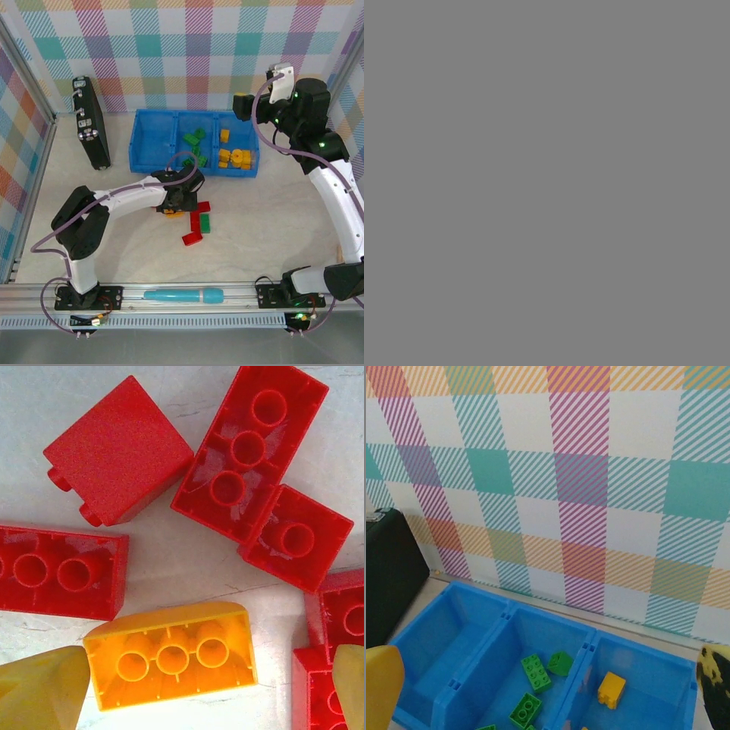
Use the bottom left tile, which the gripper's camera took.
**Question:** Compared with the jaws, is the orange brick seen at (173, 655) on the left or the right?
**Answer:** left

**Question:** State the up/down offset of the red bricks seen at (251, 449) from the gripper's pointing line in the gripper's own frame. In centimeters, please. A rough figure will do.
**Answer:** up 6

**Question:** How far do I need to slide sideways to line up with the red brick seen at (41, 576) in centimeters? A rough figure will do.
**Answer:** left 7

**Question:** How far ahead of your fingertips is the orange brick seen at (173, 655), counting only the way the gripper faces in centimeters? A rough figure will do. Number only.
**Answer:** 2

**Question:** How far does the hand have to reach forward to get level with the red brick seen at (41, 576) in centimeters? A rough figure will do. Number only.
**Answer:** 3

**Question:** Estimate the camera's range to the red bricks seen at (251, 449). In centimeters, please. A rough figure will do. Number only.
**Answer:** 11

